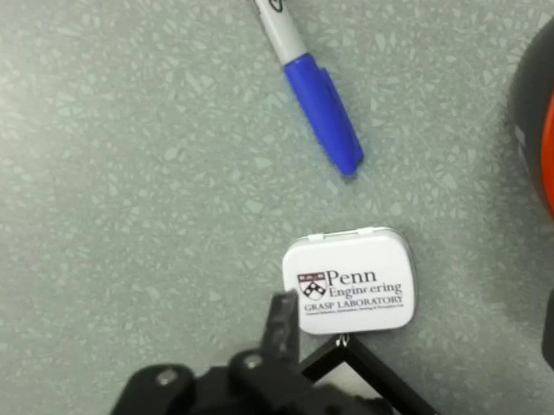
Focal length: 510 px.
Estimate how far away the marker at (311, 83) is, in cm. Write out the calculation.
Actual size ≈ 1.6 cm
Opposite edges: (293, 92), (329, 75)
Size in the image = sqrt((329 - 293)^2 + (92 - 75)^2) = 40 px
Depth = focal length * actual size / size in the image = 510 * 1.6 / 40 = 20.4 cm
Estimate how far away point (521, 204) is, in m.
0.22
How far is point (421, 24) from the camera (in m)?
0.20
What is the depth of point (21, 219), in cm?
25.9
